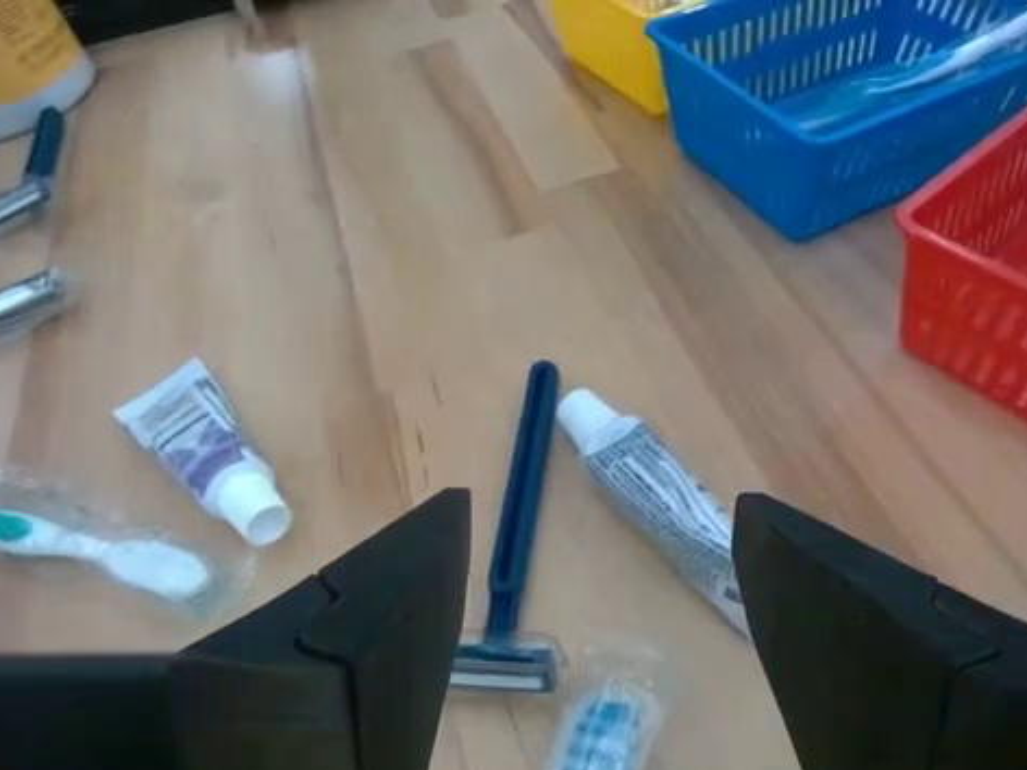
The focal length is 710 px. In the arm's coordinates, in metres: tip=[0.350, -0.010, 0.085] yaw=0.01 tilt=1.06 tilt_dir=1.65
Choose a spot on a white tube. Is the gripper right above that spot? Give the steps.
White tube: at (653, 488)
Where the gripper would land: (633, 690)
Offset right in the image ≈ 0.010 m
Offset up in the image ≈ 0.052 m
Image right, in the arm's axes = (cos(yaw), sin(yaw)) = (cos(0.01), sin(0.01)) = (1.000, 0.010)
Image up, in the arm's axes = (-sin(yaw), cos(yaw)) = (-0.010, 1.000)
Move = offset right · image right + offset up · image up = 0.010 · (1.000, 0.010) + 0.052 · (-0.010, 1.000) = (0.009, 0.052) m
Goal = tip + move = (0.350, -0.010) + (0.009, 0.052) = (0.359, 0.042) m
Distance to move = √(0.009² + 0.052²) = 0.053 m
Lined up (within 0.02 m)? 0.053 ≥ 0.02, so no
